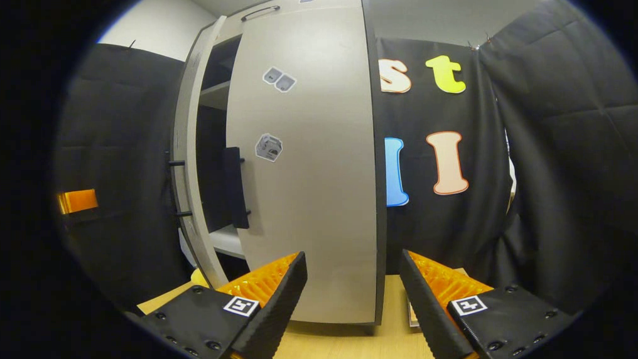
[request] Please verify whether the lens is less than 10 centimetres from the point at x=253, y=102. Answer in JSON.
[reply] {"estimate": false}
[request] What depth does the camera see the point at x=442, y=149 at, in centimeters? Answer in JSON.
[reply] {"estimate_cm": 72.8}
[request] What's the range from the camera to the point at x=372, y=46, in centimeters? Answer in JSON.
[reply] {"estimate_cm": 25.0}
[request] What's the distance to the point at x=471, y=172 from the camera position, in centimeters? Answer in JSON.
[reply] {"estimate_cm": 69.3}
